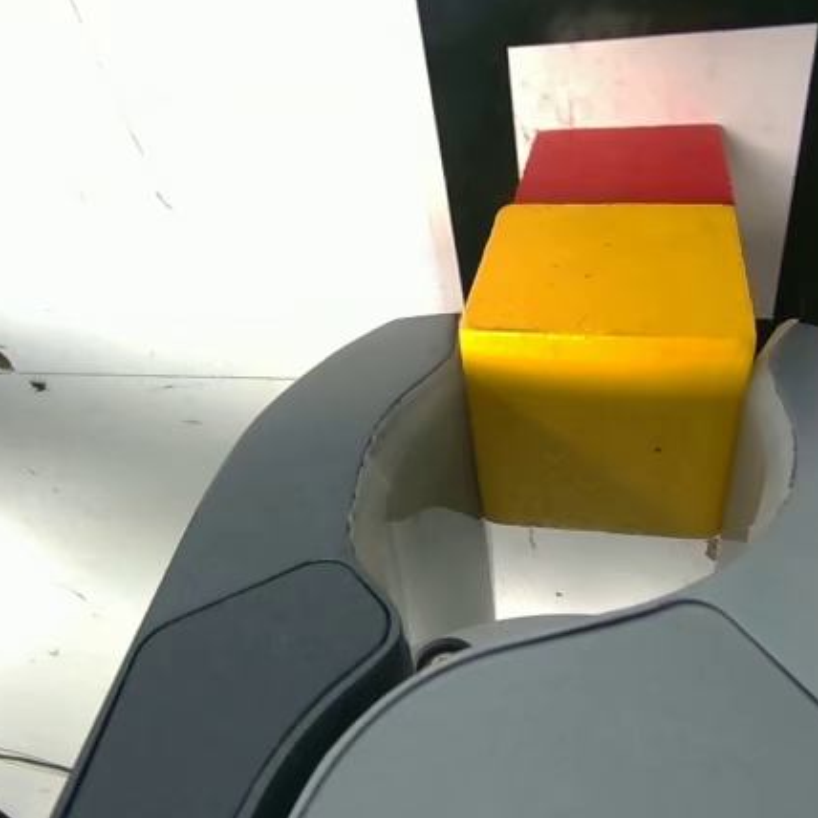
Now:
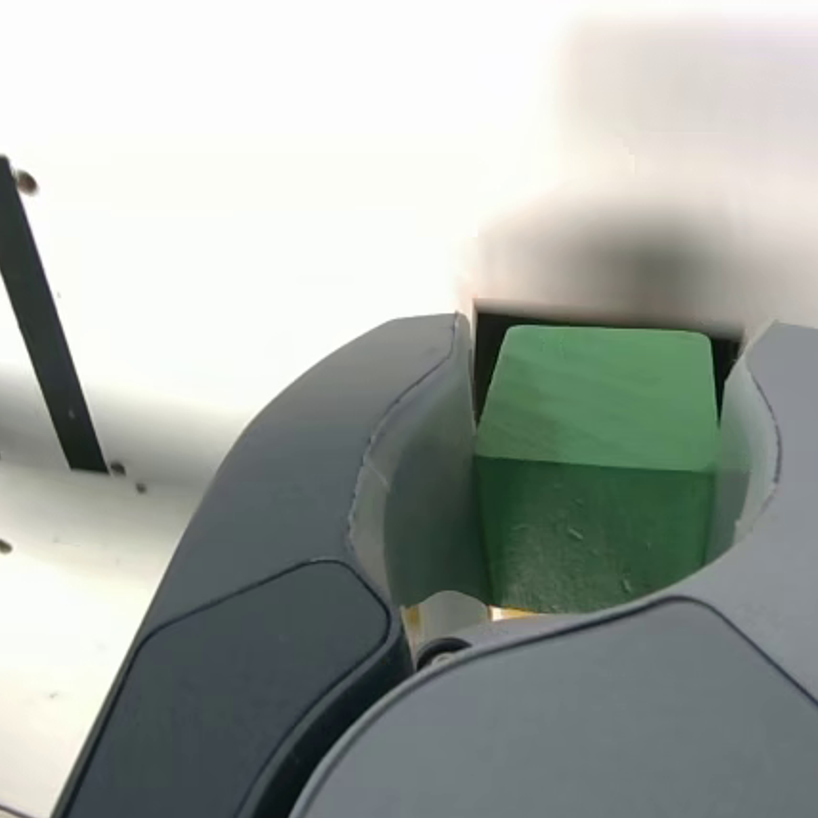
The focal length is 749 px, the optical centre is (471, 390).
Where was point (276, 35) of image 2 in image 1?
out of view
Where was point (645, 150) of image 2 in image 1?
out of view
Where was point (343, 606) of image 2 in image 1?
on the gripper
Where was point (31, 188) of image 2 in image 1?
out of view
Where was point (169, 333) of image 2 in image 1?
out of view
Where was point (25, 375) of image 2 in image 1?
out of view
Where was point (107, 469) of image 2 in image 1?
out of view
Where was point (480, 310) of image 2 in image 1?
out of view
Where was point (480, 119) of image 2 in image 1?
out of view
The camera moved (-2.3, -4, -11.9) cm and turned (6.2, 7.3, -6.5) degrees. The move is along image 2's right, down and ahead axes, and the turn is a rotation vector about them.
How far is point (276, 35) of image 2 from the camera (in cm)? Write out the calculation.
Same point in image 1: out of view, so can't triangulate
Depth by eye ≈ 23.1 cm
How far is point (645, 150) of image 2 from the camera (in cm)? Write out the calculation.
Same point in image 1: out of view, so can't triangulate
Depth by eye ≈ 23.4 cm
